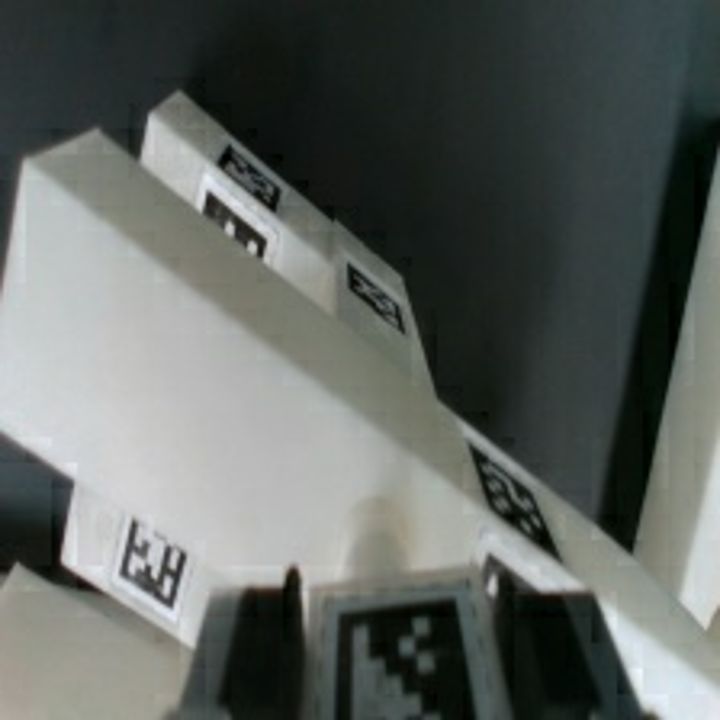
Please verify whether the lens is less than 7 cm from the point at x=512, y=493. Reply YES or NO.
NO
How far is the point at x=81, y=300 from where the picture was taken? Tell me briefly.
8.9 cm.
Please report the distance between the lens and the point at x=638, y=107. Answer in a sentence.
The point at x=638, y=107 sits about 19.3 cm away.
The point at x=168, y=98 and the point at x=618, y=261: which one is nearer to the camera? Tell me briefly.
The point at x=168, y=98, by the look of it.
What's the straight distance from the point at x=168, y=98 over to the point at x=638, y=107? Tell me briefly.
16.9 cm
Need the farther of the point at x=650, y=506 and the point at x=117, y=59 from the camera. Answer in a sentence.
The point at x=650, y=506 sits farther back.
Can you estimate how far the point at x=81, y=300 is from the point at x=512, y=493? Tell me briefly.
~9.3 cm
